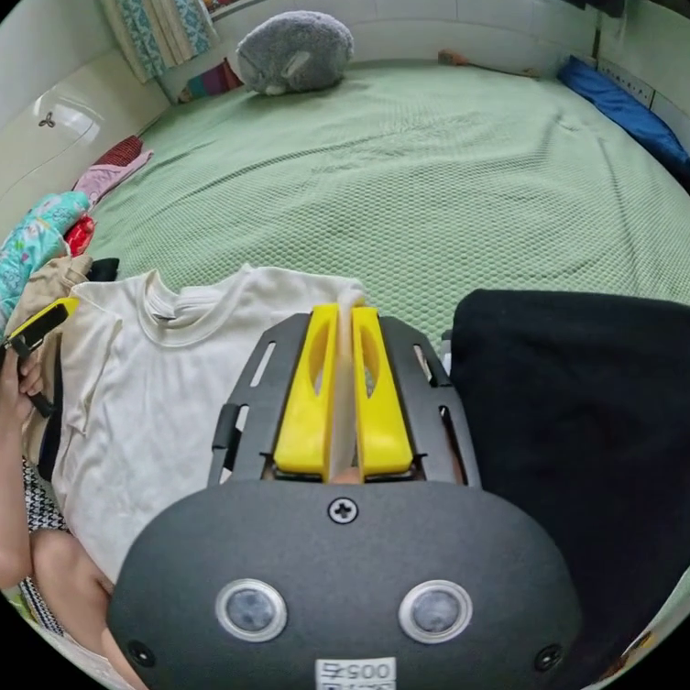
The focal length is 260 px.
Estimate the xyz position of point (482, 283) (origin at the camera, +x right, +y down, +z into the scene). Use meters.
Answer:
(0.136, -0.058, 0.227)

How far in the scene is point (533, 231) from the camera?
23.6cm

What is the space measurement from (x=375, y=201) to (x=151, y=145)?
126.6cm

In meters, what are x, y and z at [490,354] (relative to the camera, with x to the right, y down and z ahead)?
(0.084, 0.007, 0.135)

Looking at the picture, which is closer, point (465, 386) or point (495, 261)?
point (465, 386)

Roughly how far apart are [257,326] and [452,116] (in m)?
0.589

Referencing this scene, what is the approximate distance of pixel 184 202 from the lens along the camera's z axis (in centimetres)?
40.9

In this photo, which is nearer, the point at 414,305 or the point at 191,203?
the point at 414,305

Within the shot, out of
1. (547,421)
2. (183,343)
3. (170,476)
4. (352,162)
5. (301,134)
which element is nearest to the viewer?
(547,421)

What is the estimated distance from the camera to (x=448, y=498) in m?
0.048

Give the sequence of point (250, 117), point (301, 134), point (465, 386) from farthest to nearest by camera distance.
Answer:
point (250, 117), point (301, 134), point (465, 386)

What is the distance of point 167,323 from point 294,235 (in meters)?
0.210

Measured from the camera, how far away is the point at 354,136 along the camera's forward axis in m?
0.408

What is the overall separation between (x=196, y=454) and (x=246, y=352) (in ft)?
0.400

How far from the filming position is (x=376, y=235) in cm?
27.9

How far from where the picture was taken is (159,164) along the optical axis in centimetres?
58.2

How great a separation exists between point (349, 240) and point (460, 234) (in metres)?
0.130

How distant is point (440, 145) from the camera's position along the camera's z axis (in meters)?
0.344

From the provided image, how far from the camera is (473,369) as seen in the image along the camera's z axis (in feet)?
0.461

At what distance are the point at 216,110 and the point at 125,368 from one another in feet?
3.796

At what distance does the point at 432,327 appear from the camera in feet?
0.732

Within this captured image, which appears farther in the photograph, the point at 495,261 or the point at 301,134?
the point at 301,134

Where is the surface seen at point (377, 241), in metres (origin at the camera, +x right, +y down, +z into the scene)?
(0.037, -0.117, 0.275)
